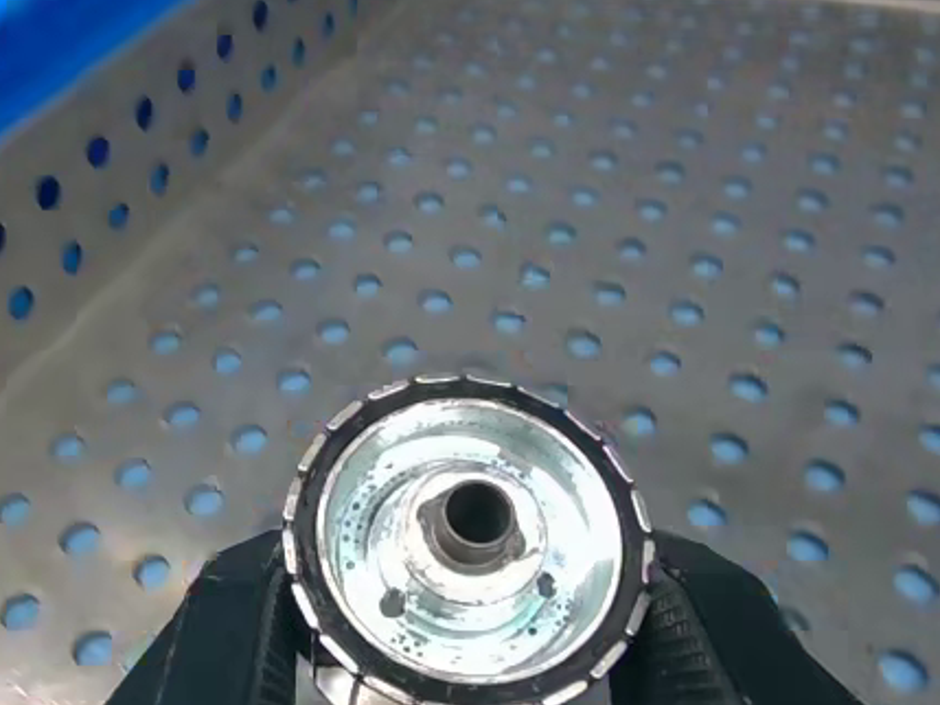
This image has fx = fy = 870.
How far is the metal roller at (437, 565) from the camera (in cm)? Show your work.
True span ≈ 3.6 cm
Endpoints: (297, 600), (644, 515)
Apparent span = √((644 − 297)² + (600 − 515)²) = 357 px
Depth = focal length × true span ÷ apparent span = 870 × 3.6 ÷ 357 = 8.8 cm
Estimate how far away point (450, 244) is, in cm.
19.5
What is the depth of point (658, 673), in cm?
8.3
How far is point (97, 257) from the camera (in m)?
0.180
